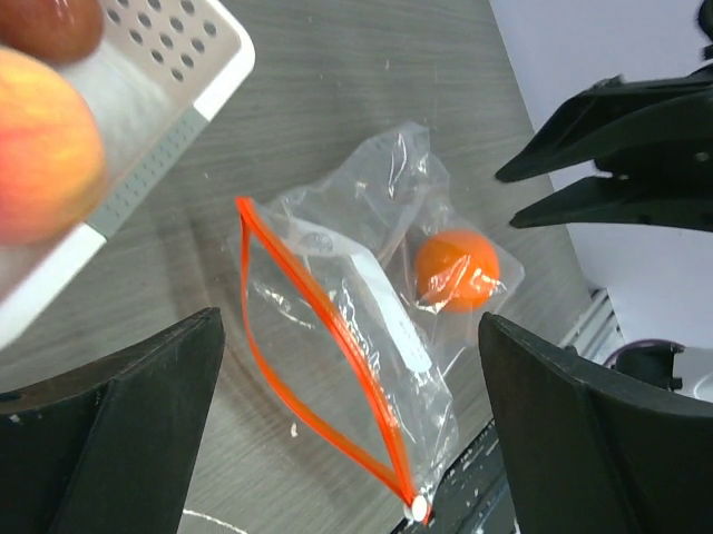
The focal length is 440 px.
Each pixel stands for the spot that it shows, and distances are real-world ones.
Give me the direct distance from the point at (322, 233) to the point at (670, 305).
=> 699 mm
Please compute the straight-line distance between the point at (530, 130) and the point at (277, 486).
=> 639 mm
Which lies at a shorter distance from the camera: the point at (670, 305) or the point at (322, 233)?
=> The point at (322, 233)
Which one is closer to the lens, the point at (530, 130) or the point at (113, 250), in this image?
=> The point at (113, 250)
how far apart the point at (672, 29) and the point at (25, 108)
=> 766 mm
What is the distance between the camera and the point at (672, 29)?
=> 603 mm
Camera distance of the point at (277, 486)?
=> 289 mm
